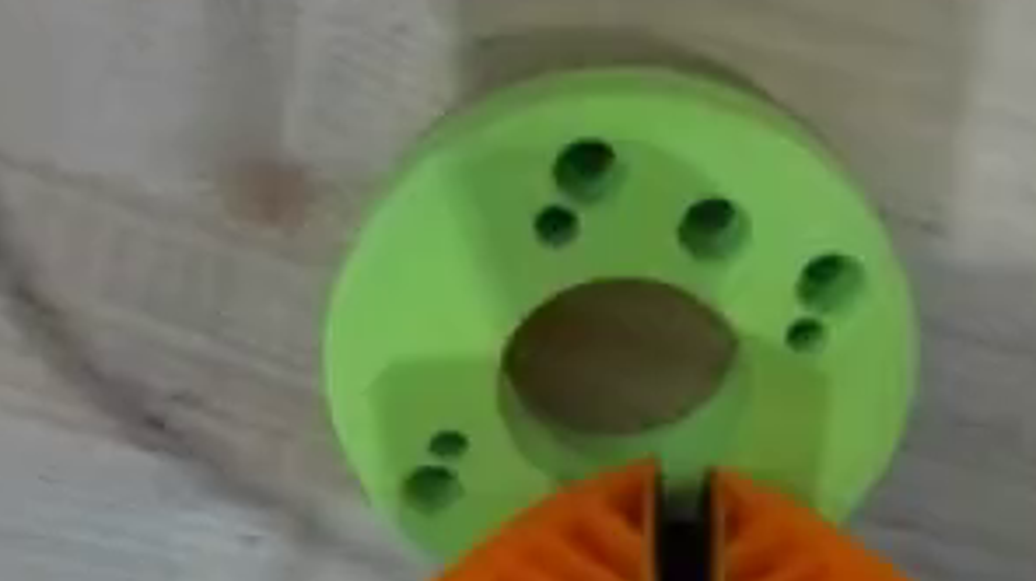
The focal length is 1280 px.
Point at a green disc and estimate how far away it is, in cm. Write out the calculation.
Location: (621, 173)
Edge pixels: (328, 333), (899, 276)
Apparent size = √((899 − 328)² + (333 − 276)²) = 574 px
Real size ≈ 8.2 cm
Depth = focal length × real size / apparent size = 1280 × 8.2 / 574 = 18.3 cm
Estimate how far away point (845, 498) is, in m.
0.196
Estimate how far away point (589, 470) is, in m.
0.207
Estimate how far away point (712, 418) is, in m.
0.200
